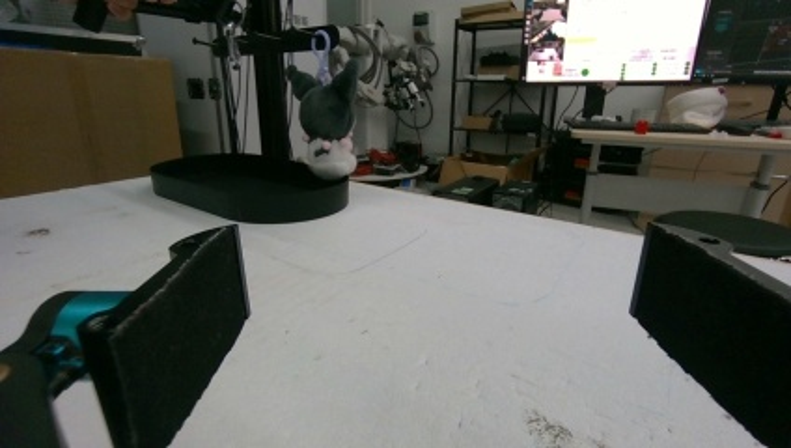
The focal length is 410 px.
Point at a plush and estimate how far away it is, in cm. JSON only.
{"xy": [325, 99], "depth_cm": 45.8}
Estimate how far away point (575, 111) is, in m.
2.932
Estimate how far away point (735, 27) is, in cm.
138.8
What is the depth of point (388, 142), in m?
3.504
